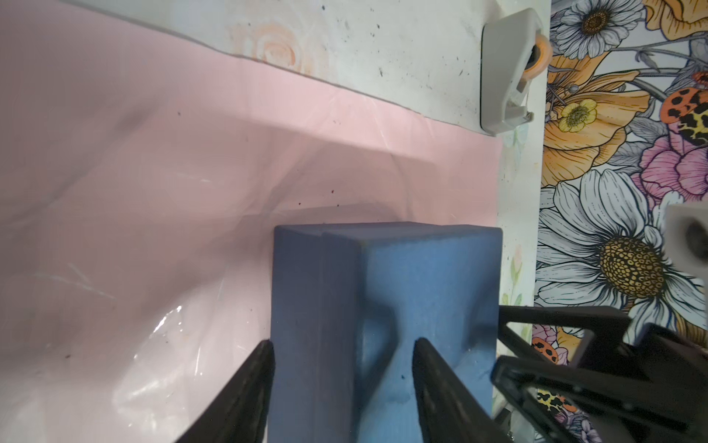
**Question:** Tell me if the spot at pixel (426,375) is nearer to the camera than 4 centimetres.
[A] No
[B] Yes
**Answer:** A

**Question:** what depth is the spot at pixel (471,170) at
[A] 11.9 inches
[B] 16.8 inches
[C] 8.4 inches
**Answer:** A

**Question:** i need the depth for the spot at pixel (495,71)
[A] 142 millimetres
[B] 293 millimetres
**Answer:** B

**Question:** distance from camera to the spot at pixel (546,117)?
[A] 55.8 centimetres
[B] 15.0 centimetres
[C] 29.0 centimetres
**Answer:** A

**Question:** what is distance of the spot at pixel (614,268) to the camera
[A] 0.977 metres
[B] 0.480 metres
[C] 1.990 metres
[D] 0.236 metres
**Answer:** B

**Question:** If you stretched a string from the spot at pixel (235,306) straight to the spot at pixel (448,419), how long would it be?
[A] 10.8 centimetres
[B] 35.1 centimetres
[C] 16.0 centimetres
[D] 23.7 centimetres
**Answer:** A

